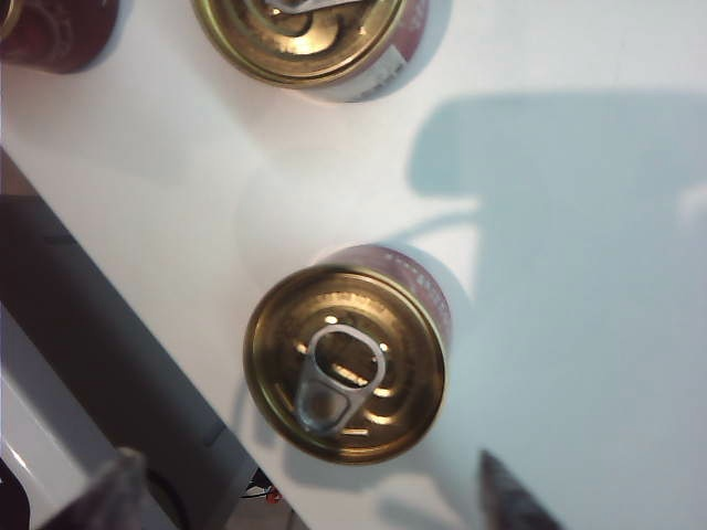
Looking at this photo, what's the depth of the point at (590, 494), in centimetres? Around 15.9 cm.
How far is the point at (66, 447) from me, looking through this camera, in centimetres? Looks like 22.4 cm.
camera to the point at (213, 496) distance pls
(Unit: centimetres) The depth is 41.1 cm.
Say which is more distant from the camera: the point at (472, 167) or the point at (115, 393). The point at (115, 393) is farther.
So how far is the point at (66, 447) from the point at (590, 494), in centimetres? Roughly 21.3 cm.
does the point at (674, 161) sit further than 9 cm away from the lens yes
